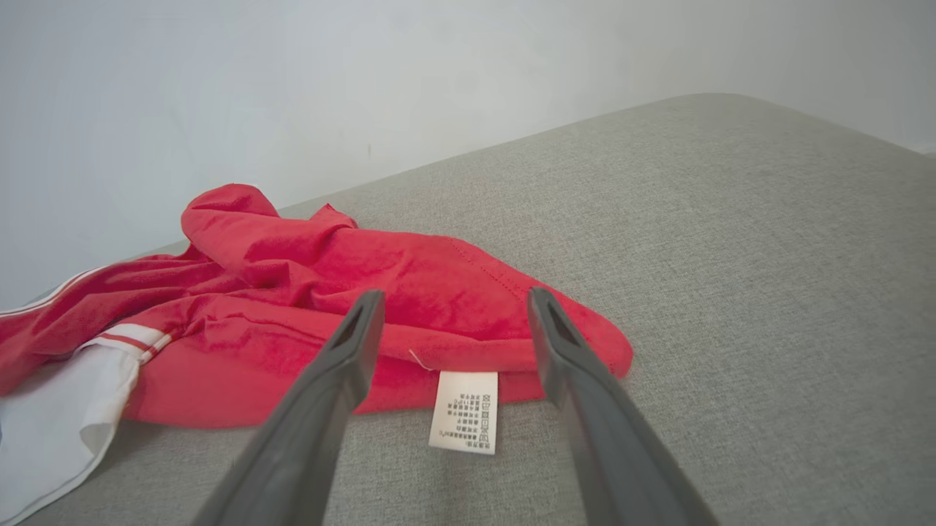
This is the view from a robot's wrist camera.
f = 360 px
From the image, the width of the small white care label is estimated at 0.027 m.
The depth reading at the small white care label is 0.152 m.
